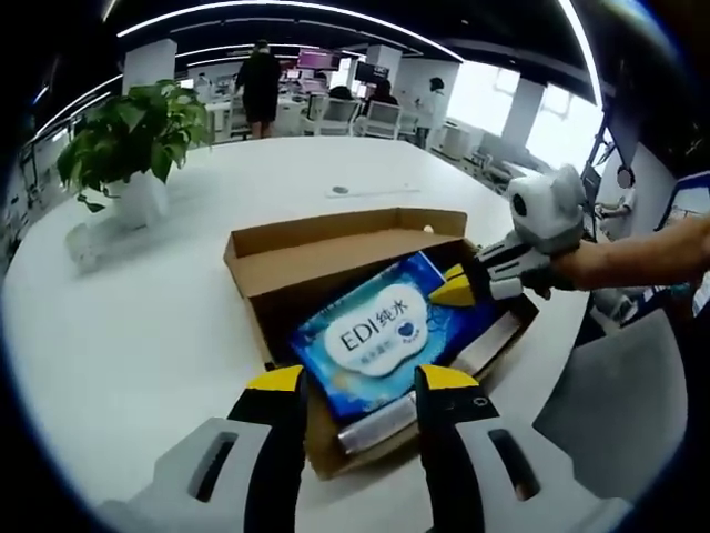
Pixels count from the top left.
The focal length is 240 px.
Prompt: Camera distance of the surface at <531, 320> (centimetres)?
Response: 22.7 centimetres.

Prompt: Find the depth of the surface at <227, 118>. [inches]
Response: 85.7 inches.

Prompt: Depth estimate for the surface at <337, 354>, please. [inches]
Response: 7.8 inches.

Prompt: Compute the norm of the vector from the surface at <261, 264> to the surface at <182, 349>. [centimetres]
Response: 14.8 centimetres.

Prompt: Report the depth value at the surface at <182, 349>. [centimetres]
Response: 20.3 centimetres.

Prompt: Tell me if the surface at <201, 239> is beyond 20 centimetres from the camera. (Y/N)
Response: Y.

